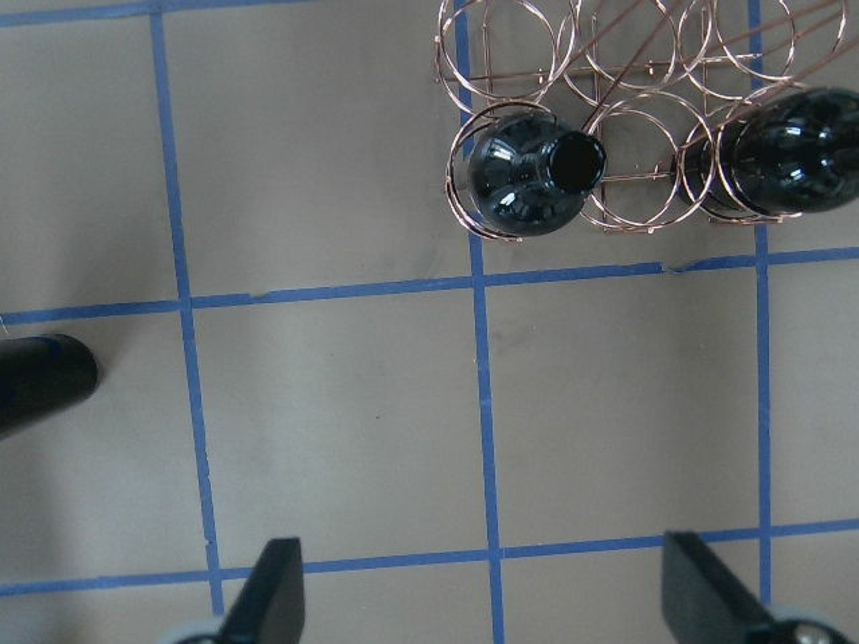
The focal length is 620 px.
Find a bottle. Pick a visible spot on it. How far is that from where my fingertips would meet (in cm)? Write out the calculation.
Where the fingertips would meet: at (478, 546), depth ≈ 16.0 cm
Bottle: at (556, 171), depth ≈ 26.2 cm
Forward = object depth − fingertip depth = 26.2 − 16.0 = 10.2 cm
Right of the fingertips ≈ 4.0 cm
Down from the fingertips ≈ -12.1 cm
Distance = √(forward² + right² + down²) = √(10.2² + 4.0² + (-12.1)²) = 16.3 cm
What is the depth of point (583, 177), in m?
0.263
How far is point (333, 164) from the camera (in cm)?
51.2
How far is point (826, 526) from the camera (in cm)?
54.8
